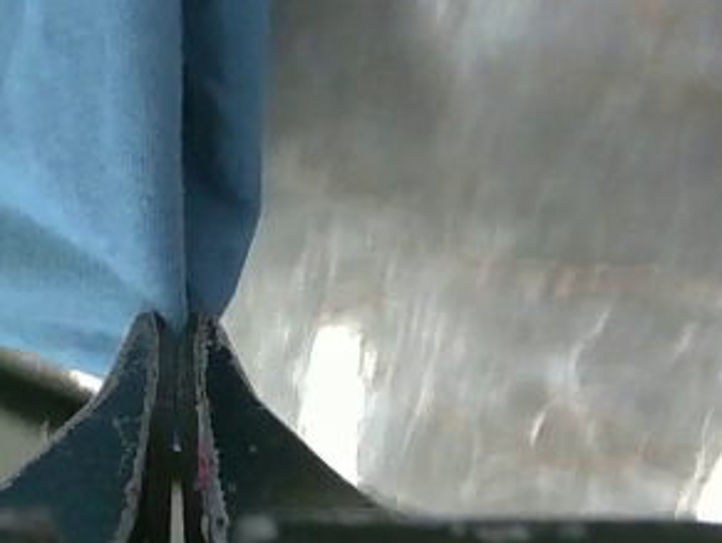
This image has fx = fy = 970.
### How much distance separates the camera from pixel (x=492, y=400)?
about 191 mm

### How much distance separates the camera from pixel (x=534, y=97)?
about 159 mm

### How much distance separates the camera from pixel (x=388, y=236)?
about 182 mm

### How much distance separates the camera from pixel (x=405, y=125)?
about 169 mm

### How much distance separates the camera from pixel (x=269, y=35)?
about 170 mm

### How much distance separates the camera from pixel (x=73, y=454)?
about 88 mm

